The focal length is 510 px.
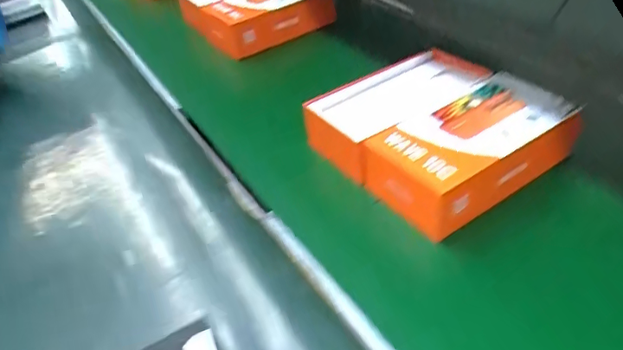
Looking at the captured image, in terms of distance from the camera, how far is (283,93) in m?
1.037

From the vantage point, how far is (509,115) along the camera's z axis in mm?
483

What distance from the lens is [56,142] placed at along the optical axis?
68.2 cm

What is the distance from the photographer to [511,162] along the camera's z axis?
445 millimetres

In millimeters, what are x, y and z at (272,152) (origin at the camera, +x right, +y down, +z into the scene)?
(-98, -57, 1274)

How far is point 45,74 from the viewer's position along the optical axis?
0.883 metres

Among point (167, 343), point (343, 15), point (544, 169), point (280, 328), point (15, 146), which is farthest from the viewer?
point (343, 15)

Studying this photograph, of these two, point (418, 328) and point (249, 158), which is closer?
point (418, 328)

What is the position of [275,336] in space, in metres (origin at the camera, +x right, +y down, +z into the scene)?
(-0.027, 0.123, 0.388)

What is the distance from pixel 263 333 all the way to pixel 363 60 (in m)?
0.726

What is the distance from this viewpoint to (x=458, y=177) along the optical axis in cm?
42.1

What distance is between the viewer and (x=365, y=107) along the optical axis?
23.06 inches

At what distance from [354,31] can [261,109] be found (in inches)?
10.95

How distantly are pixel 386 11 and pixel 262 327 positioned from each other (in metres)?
0.683

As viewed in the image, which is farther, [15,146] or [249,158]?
[249,158]

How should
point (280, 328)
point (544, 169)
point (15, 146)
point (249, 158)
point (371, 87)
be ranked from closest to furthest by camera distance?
point (280, 328) → point (544, 169) → point (371, 87) → point (15, 146) → point (249, 158)

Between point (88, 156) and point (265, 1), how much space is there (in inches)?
15.30

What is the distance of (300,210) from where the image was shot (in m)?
0.503

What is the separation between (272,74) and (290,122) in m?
0.230

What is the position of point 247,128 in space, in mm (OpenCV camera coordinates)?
(-146, -106, 1169)

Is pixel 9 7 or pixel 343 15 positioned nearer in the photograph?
pixel 343 15

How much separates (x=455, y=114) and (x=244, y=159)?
34.54 inches

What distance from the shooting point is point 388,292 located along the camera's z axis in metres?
0.586
